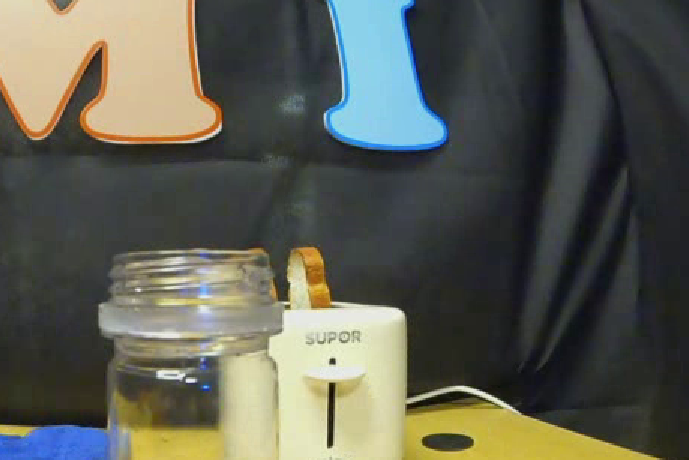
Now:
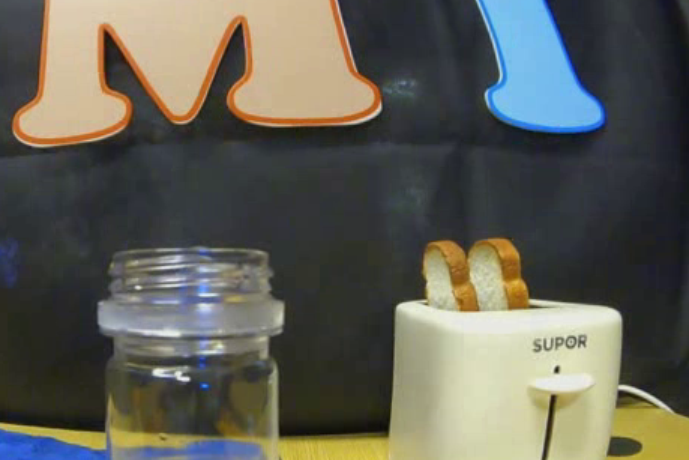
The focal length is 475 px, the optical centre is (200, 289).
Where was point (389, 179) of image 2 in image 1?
[224, 192]
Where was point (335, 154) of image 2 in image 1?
[175, 168]
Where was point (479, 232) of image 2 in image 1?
[301, 242]
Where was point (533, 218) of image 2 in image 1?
[362, 230]
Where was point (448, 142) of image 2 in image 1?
[283, 158]
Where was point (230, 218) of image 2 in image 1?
[75, 226]
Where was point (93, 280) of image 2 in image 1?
out of view
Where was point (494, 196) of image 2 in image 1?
[324, 209]
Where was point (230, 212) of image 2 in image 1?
[67, 222]
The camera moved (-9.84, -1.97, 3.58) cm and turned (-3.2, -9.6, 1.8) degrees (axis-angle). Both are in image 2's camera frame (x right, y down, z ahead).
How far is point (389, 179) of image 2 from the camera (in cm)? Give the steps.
Same point in image 1: (224, 192)
Lens distortion: too large to triangulate
Depth ~ 48.3 cm
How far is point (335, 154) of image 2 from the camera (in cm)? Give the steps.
Same point in image 1: (175, 168)
Lens distortion: too large to triangulate
Depth ~ 48.6 cm
